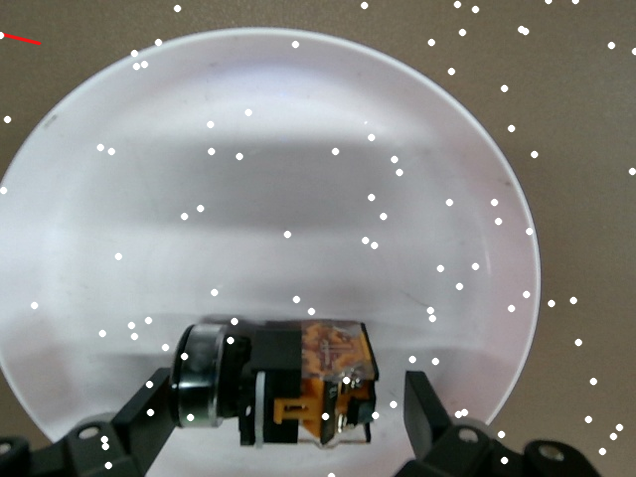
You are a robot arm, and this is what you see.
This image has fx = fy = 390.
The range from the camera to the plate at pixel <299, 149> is 5.0 in.
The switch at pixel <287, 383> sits 4.7 in from the camera.
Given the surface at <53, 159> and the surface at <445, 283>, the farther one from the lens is the surface at <445, 283>.
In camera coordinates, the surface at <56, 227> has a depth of 4.9 in.
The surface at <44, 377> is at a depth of 5.3 in.
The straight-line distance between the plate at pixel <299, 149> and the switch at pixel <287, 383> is 2.9 in.
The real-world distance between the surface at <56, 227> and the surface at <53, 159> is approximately 0.9 in.
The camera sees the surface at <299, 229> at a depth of 5.3 in.
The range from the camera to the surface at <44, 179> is 4.6 in.
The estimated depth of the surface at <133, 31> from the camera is 4.6 in.
